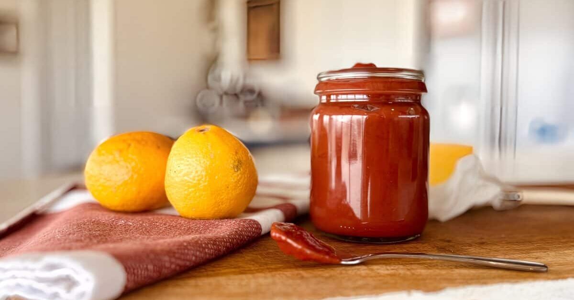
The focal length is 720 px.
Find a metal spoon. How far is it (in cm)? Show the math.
Location: (335, 256)
Edges: (270, 236), (546, 270)
Size in the image = √((546 − 270)² + (270 − 236)²) = 278 px
Actual size ≈ 16.8 cm
Distance from the camera = focal length × actual size ÷ size in the image = 720 × 16.8 ÷ 278 = 43.5 cm
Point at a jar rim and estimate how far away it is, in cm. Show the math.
Location: (370, 73)
Edges: (316, 75), (424, 74)
Size in the image = √((424 − 316)² + (75 − 74)²) = 108 px
Actual size ≈ 7.2 cm
Distance from the camera = focal length × actual size ÷ size in the image = 720 × 7.2 ÷ 108 = 48.0 cm
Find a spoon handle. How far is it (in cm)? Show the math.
Location: (459, 259)
Edges: (344, 259), (547, 268)
Size in the image = √((547 − 344)² + (268 − 259)²) = 203 px
Actual size ≈ 12.1 cm
Distance from the camera = focal length × actual size ÷ size in the image = 720 × 12.1 ÷ 203 = 42.9 cm
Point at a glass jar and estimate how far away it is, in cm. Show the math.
Location: (370, 155)
Edges: (370, 63), (370, 241)
Size in the image = 241 − 63 = 178 px
Actual size ≈ 12.0 cm
Distance from the camera = focal length × actual size ÷ size in the image = 720 × 12.0 ÷ 178 = 48.5 cm
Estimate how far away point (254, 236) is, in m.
0.483
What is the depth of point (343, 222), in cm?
48.8
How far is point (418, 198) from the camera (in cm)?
49.1
